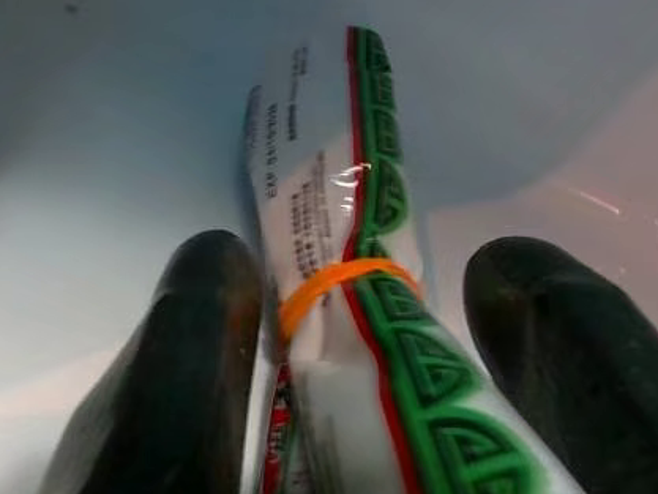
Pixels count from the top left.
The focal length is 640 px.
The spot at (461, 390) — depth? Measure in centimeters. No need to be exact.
The range from the camera to the spot at (461, 390) is 6 centimeters.
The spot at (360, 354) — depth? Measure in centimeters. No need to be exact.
The range from the camera to the spot at (360, 354) is 7 centimeters.
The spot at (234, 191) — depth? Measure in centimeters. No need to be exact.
The range from the camera to the spot at (234, 191) is 13 centimeters.
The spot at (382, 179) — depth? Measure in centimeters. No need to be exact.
The range from the camera to the spot at (382, 179) is 10 centimeters.
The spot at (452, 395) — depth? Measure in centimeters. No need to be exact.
The range from the camera to the spot at (452, 395) is 6 centimeters.
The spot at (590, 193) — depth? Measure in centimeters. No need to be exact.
The range from the camera to the spot at (590, 193) is 18 centimeters.
